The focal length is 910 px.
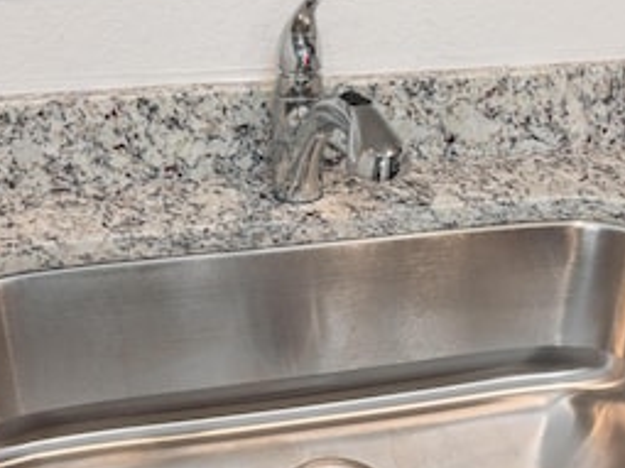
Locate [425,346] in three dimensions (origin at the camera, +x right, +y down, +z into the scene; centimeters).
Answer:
(11, 11, 87)

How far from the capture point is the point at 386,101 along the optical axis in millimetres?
864

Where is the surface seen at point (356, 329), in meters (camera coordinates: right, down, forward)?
(0.04, 0.09, 0.85)

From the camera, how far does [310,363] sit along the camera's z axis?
33.6 inches

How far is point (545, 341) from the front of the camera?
883 mm

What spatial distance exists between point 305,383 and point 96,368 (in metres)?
0.19

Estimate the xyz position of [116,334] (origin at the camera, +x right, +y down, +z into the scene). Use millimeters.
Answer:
(-171, 87, 797)

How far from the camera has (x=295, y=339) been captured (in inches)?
33.2

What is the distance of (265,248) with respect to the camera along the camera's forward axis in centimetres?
79

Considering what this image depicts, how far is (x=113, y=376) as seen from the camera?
812 millimetres

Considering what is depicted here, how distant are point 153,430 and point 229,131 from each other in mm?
280

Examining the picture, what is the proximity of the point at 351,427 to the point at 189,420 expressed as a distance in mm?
148

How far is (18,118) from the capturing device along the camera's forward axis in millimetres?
803

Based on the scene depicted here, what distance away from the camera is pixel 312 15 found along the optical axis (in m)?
0.75

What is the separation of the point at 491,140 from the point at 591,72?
0.12 metres

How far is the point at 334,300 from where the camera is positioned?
83 centimetres

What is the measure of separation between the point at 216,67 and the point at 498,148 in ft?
0.96

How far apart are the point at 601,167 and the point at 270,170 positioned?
33cm
